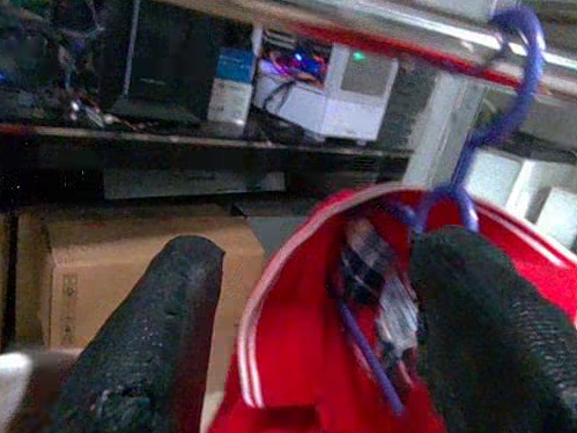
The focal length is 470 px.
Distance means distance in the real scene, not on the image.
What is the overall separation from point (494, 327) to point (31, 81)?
0.998 metres

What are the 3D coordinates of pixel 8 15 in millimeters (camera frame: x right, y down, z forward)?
(-534, -383, 866)

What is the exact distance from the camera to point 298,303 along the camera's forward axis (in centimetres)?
27.1

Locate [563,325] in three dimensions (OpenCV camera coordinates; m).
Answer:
(0.039, 0.015, 0.067)

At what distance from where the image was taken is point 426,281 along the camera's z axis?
3.75 inches

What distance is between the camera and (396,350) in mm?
247

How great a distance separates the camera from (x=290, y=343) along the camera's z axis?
0.877ft

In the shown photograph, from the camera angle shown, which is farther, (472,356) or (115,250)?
(115,250)

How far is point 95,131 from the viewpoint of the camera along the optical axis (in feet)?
2.551

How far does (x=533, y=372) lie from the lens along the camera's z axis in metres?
0.064

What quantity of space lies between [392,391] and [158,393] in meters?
0.204

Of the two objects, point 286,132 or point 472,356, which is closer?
point 472,356

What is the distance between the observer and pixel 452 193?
204 mm

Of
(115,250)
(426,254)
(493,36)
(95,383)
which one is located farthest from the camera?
(115,250)

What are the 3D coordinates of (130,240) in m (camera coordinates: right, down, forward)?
(-0.347, 0.052, 1.016)

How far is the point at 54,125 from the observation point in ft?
2.450

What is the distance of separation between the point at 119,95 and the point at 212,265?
78.7 cm

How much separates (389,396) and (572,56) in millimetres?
175

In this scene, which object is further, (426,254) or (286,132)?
(286,132)

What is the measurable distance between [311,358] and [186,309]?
205 millimetres

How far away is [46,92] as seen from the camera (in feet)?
2.689

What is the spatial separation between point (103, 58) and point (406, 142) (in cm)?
81.3

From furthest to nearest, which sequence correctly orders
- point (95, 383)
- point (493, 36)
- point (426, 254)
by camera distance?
point (493, 36)
point (426, 254)
point (95, 383)
